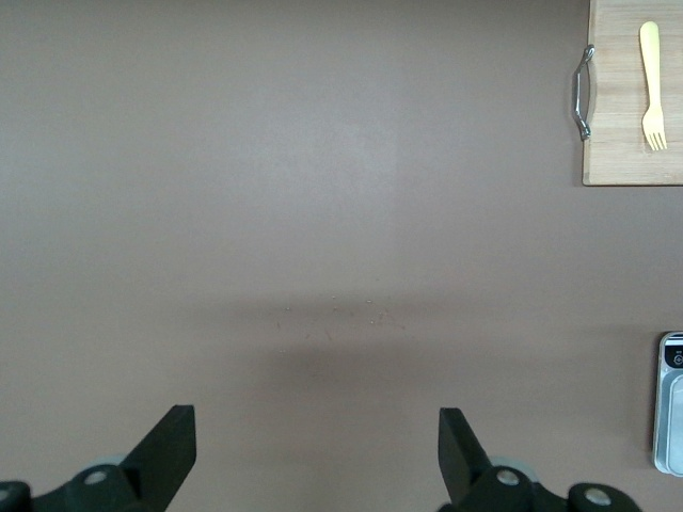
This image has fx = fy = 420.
Q1. From the camera, how far is point <421, 187>? I need it in centimetres. A rough figure will do. Write numbers in words.
A1. Fifty-five centimetres.

Q2. depth from camera for the board
I need it in centimetres. A rough figure will do. Write numbers in words.
A2. Fifty-four centimetres.

